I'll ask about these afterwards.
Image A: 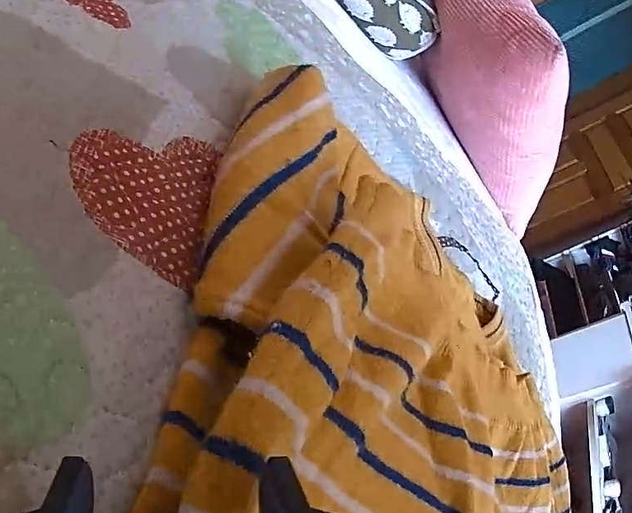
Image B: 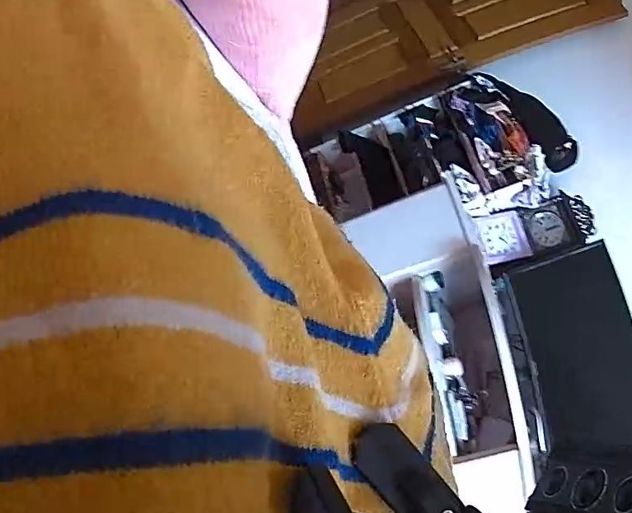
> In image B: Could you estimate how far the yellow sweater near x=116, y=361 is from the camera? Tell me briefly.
It's about 7.3 cm away.
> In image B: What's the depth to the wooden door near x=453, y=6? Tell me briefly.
About 252.5 cm.
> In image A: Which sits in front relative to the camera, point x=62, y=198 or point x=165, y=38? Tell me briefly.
Point x=62, y=198.
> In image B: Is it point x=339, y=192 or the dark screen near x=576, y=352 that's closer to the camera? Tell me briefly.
The nearer one is the dark screen near x=576, y=352.
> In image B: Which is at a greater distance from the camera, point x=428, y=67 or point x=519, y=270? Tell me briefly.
Point x=428, y=67 is the farther one.
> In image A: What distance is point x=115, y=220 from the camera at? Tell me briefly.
Around 18.0 cm.
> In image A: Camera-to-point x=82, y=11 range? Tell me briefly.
Estimated at 21.5 cm.
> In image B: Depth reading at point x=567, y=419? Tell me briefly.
About 150.7 cm from the camera.
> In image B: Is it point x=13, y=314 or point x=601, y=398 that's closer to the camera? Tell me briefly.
Point x=13, y=314 is closer to the camera.
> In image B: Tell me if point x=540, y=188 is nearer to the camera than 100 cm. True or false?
False
